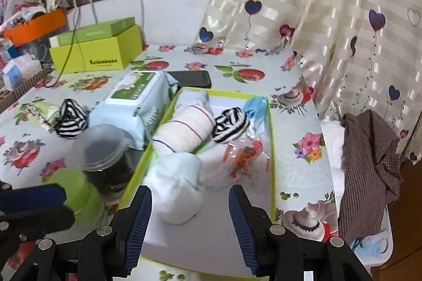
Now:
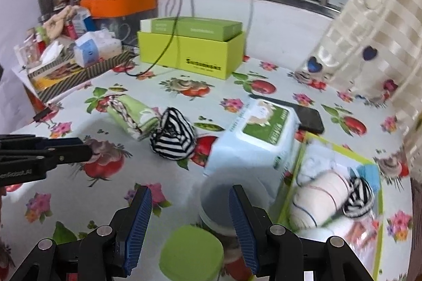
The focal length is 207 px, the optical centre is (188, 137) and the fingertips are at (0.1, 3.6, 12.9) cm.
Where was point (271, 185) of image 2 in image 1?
[135, 130]
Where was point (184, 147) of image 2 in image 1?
[80, 126]
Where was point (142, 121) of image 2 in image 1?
[49, 115]
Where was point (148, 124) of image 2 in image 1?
[54, 117]
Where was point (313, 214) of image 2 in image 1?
[169, 143]
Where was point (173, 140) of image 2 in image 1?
[70, 123]
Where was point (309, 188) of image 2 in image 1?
[165, 123]
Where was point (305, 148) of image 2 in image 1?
[177, 98]
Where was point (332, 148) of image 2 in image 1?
[205, 92]
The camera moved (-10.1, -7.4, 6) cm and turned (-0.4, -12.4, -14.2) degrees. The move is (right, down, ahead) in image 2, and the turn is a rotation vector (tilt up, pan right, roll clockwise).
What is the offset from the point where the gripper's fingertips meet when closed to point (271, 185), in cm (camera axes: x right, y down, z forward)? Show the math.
Match in image 1: (135, 130)
Lens distortion: too large to triangulate
Depth by eye ≈ 21.6 cm
Right of the camera ≈ 9.4 cm
Down from the camera ≈ 5.4 cm
Offset = (right, down, depth) - fingertips = (9.4, 5.4, 21.6) - (0.1, 3.6, 12.9) = (9.3, 1.8, 8.7) cm
Between the fingers? no
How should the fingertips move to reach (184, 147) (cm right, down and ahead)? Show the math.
Match in image 1: (80, 126)
Lens distortion: too large to triangulate
Depth by eye ≈ 30.3 cm
Right of the camera = (x - centre x) · depth / focal length = (184 - 188) · 30.3 / 207 = -0.6 cm
Down from the camera = (y - centre y) · depth / focal length = (147 - 137) · 30.3 / 207 = 1.5 cm
Offset = (right, down, depth) - fingertips = (-0.6, 1.5, 30.3) - (0.1, 3.6, 12.9) = (-0.7, -2.1, 17.4) cm
Between the fingers? no
